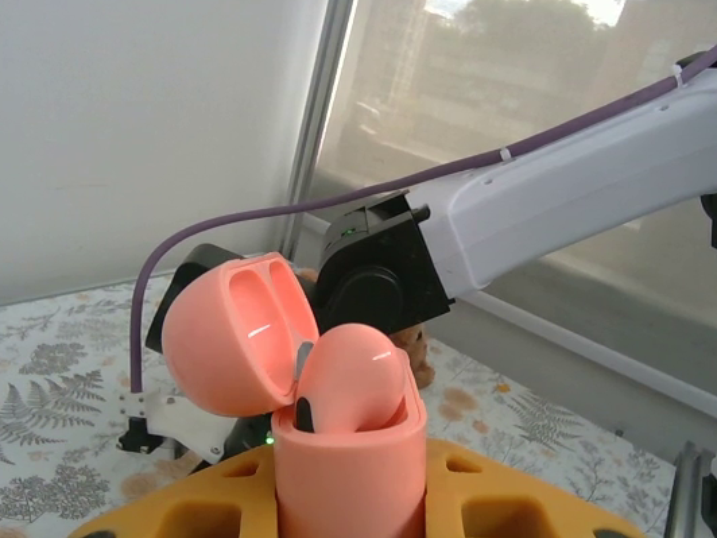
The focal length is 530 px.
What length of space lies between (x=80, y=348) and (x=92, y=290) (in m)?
0.145

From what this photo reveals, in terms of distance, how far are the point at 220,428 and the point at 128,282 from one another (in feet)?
1.580

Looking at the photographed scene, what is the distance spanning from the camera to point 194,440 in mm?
334

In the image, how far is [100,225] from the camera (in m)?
0.746

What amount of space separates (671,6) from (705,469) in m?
0.598

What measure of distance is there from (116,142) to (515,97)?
0.588m

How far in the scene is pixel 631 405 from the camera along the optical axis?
0.798 meters

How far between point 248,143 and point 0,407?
0.575m

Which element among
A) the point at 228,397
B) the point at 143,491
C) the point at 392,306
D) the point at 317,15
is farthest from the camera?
the point at 317,15

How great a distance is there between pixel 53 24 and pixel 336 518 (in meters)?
0.706

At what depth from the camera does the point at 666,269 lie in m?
0.753

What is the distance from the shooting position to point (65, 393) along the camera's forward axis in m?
0.507

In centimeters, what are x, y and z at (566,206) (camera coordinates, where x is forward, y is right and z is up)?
(28.0, 10.8, 3.2)

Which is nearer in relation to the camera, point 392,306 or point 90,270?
point 392,306

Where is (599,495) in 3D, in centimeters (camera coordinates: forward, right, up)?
(57.7, 26.1, -24.6)

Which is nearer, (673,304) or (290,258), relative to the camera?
(673,304)

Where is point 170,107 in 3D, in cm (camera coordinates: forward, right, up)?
(75.9, -27.2, 23.4)

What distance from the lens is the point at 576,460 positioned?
0.626 m

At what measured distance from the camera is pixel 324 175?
3.414 ft

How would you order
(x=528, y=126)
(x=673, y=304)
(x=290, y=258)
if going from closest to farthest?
(x=673, y=304) < (x=528, y=126) < (x=290, y=258)

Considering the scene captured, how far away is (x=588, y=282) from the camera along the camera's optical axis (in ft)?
2.665

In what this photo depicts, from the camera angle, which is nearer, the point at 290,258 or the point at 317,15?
the point at 317,15

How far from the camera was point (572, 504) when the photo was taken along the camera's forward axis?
7.2 cm
